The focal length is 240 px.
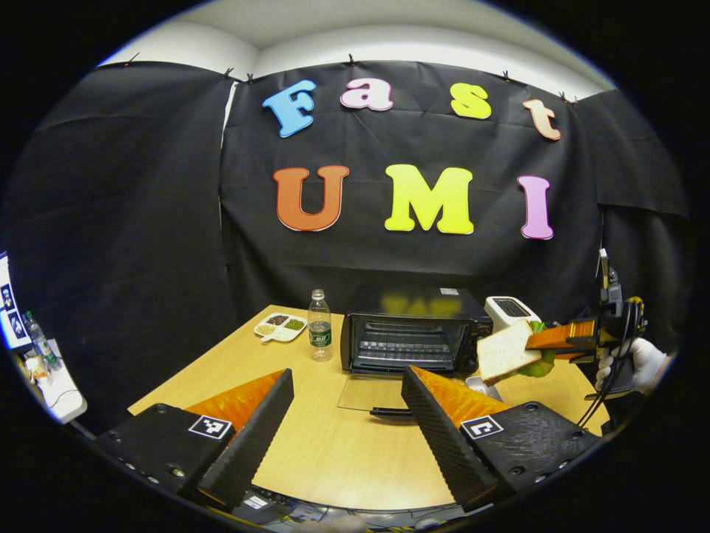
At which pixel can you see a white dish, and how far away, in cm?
[280, 326], 68.7 cm

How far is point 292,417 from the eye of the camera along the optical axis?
1.182 ft

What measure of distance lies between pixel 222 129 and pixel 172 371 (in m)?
1.161

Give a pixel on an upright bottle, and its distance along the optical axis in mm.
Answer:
(319, 326), 534 mm

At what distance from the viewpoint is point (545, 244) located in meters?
0.728

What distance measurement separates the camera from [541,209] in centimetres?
70.4

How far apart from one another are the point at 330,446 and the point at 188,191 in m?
0.971

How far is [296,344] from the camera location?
622 mm

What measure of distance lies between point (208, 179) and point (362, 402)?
99.1 centimetres

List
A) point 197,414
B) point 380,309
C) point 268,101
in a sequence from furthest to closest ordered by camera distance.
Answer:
point 268,101 → point 380,309 → point 197,414

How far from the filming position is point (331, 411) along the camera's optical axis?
38.7 centimetres

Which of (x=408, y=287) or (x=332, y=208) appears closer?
(x=408, y=287)

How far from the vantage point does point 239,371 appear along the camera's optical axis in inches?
18.78

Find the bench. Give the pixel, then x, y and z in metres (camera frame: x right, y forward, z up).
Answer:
(325, 444), at (-0.051, 0.298, -0.353)

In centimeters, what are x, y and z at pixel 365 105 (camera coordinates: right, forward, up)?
(4.5, 73.5, 73.0)

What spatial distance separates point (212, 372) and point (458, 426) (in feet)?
1.946

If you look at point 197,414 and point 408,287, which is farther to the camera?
point 408,287

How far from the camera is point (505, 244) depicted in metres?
0.761

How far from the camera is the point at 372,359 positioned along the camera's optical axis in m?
0.513

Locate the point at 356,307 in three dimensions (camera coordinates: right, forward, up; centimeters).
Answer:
(0.4, 49.0, -9.8)

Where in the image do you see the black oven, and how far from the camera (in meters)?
(413, 332), 0.626 meters
